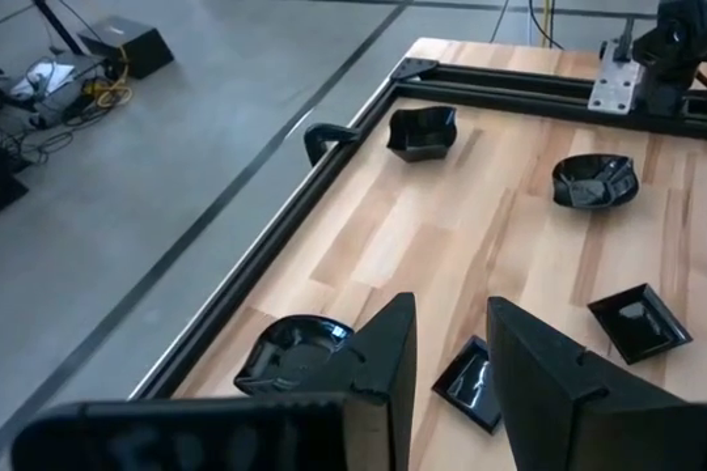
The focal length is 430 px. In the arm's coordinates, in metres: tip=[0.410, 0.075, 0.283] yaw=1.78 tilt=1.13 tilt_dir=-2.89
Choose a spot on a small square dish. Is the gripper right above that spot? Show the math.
Small square dish: at (646, 332)
Going straight down, the gripper lands: below the image
Error right in the image ≈ 0.167 m
Error up in the image ≈ 0.134 m
Image right, in the arm's axes = (cos(yaw), sin(yaw)) = (cos(1.78), sin(1.78)) = (-0.208, 0.978)
Image up, in the arm's axes = (-sin(yaw), cos(yaw)) = (-0.978, -0.208)
Move = error right * image right + error up * image up = 0.167 * (-0.208, 0.978) + 0.134 * (-0.978, -0.208) = (-0.166, 0.135) m
New position = tip + move = (0.410, 0.075) + (-0.166, 0.135) = (0.244, 0.210) m
Distance to move = sqrt((-0.166)^2 + 0.135^2) = 0.214 m
Lined up (within 0.02 m)? 0.214 >= 0.02, so no
